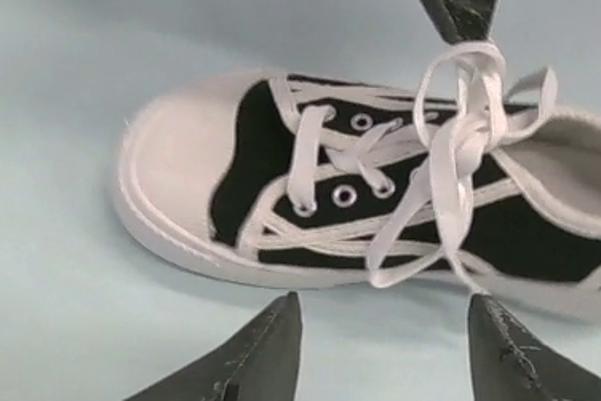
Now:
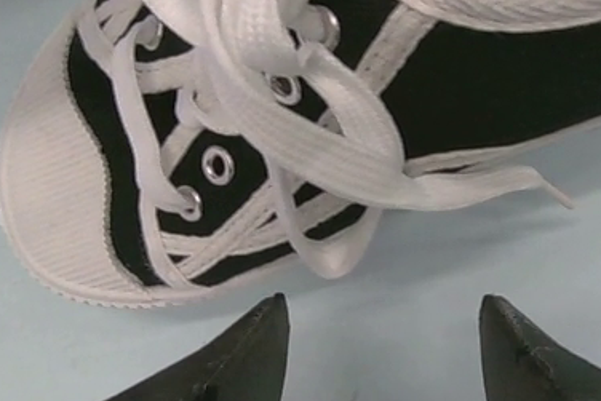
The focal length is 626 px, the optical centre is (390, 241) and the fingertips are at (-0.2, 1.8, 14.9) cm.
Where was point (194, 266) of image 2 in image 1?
[274, 242]
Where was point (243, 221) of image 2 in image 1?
[336, 232]
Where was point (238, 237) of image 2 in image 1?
[323, 239]
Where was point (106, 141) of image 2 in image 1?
[244, 145]
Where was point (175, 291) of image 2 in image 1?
[233, 253]
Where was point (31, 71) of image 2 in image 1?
[213, 80]
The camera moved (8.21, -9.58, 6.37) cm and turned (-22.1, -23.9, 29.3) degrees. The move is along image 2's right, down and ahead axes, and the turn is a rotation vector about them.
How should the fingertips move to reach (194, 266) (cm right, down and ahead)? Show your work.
Same point in image 1: (274, 242)
Lens distortion: small
With the camera's turn undone = (274, 242) rotated by (22.1, 23.9, -29.3) degrees = (482, -12)
Disparity in x = 482 - 194 = 288 px
Pixels from centre = 482 - 390 = 92 px
Depth = (focal length * move right - pixels from centre * move ahead) / disparity = (626 * 8.21 - 92 * 6.37) / 288 = (5139.46 - 586.04) / 288 = 4553.42 / 288 = 15.8 cm
Right of the camera = (x - centre x) * depth / focal length = (194 - 390) * 15.8 / 626 = -4.9 cm
Down from the camera = (y - centre y) * depth / focal length = (266 - 241) * 15.8 / 626 = 0.6 cm
From the fingertips = (right, down, depth) - fingertips = (-4.9, 0.6, 15.8) - (-0.2, 1.8, 14.9) = (-4.7, -1.2, 0.9) cm
Would closing now pinch that exact spot? maybe
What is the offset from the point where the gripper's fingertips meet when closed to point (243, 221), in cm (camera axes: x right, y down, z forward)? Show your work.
Same point in image 1: (336, 232)
Lens distortion: small
With the camera's turn undone = (336, 232) rotated by (22.1, 23.9, -29.3) degrees = (537, -63)
Disparity in x = 537 - 243 = 294 px
Pixels from centre = 537 - 390 = 147 px
Depth = (focal length * move right - pixels from centre * move ahead) / disparity = (626 * 8.21 - 147 * 6.37) / 294 = (5139.46 - 936.39) / 294 = 4203.07 / 294 = 14.3 cm
Right of the camera = (x - centre x) * depth / focal length = (243 - 390) * 14.3 / 626 = -3.4 cm
Down from the camera = (y - centre y) * depth / focal length = (221 - 241) * 14.3 / 626 = -0.5 cm
From the fingertips = (right, down, depth) - fingertips = (-3.4, -0.5, 14.3) - (-0.2, 1.8, 14.9) = (-3.2, -2.3, -0.6) cm
Would closing now pinch that exact spot? no
